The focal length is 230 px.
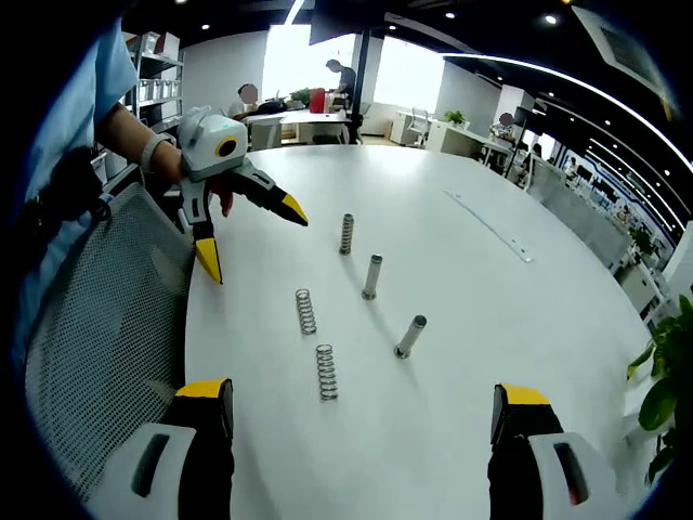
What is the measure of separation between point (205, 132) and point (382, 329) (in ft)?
0.94

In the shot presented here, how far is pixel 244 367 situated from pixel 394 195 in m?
0.44

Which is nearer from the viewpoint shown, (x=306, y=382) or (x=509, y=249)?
(x=306, y=382)

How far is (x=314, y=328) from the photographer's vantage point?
0.764 ft

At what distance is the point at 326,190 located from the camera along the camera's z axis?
0.47 meters

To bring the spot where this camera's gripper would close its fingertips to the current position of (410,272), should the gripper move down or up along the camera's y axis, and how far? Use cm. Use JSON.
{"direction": "up", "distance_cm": 6.4}

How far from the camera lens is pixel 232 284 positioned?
26.2 centimetres

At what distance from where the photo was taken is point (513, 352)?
23.3 centimetres

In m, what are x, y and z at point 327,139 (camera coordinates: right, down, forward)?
(-0.359, -1.720, 2.553)

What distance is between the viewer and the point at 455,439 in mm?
161

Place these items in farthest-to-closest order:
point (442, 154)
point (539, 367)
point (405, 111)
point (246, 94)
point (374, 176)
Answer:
point (405, 111), point (246, 94), point (442, 154), point (374, 176), point (539, 367)

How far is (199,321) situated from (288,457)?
0.575 feet

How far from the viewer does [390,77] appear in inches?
129.09

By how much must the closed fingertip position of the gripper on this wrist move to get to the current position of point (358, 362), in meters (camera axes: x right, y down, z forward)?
(-0.001, 0.025, 0.089)

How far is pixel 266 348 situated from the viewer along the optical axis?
211 mm

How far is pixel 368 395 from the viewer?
191 millimetres

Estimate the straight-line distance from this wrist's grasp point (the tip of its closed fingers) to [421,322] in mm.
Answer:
82

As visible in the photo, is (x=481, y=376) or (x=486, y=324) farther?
(x=486, y=324)

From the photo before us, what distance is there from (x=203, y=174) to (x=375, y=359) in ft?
0.91

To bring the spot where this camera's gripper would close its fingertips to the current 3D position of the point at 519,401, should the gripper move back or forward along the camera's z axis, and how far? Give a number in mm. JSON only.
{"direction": "back", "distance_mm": 65}

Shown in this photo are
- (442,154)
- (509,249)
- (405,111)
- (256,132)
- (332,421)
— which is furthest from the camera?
(405,111)

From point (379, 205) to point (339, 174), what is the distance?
0.17m

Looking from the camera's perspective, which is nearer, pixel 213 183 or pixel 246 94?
pixel 213 183

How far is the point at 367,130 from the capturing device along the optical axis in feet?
13.55

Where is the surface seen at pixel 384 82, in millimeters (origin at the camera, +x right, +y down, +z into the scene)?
(579, -3799, 3363)

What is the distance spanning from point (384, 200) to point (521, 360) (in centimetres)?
38.8

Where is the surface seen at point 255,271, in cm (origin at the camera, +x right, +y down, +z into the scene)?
(-13.3, -0.4, 28.2)
